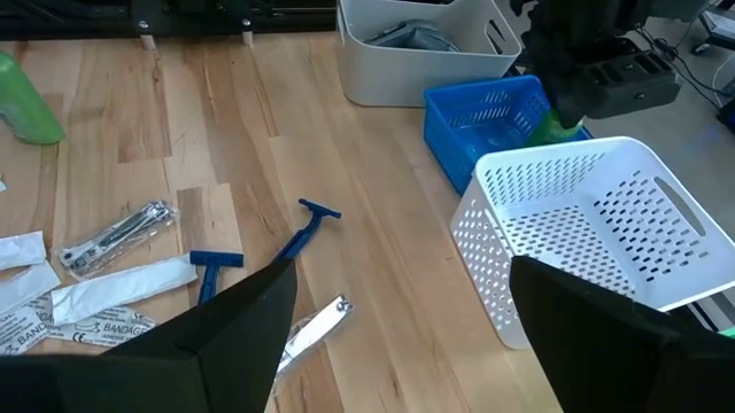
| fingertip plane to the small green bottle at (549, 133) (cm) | 27.5 |
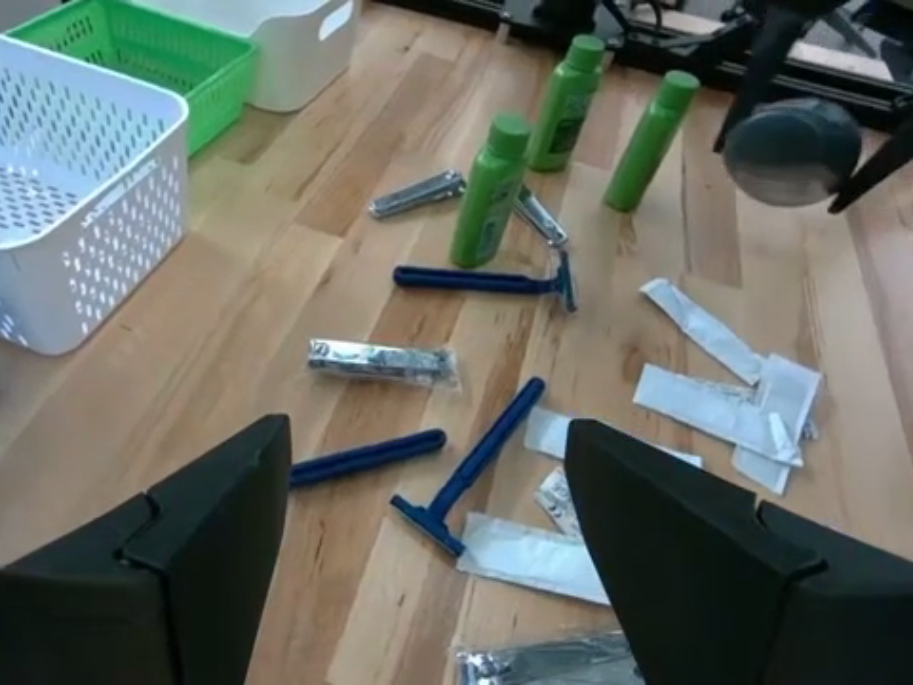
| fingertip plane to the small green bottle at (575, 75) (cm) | 37.6 |
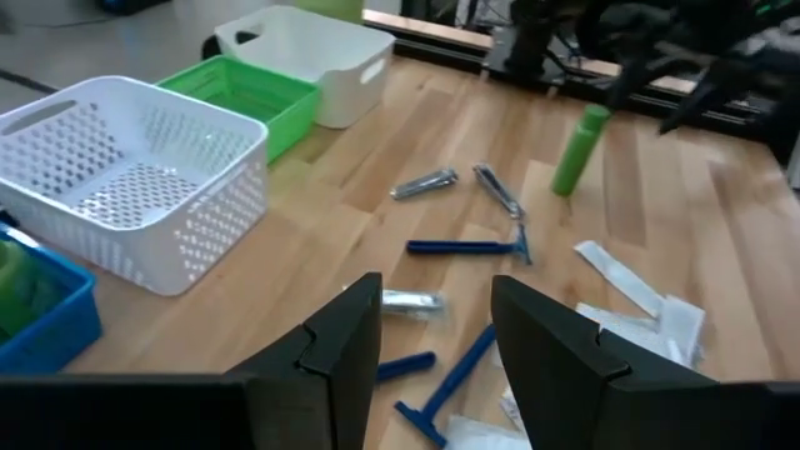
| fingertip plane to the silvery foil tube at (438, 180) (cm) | 32.8 |
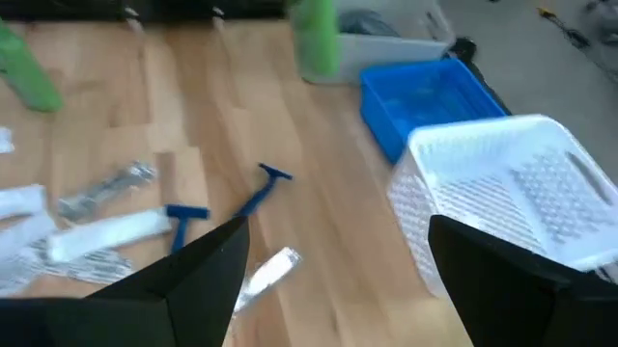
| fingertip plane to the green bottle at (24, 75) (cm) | 20.0 |
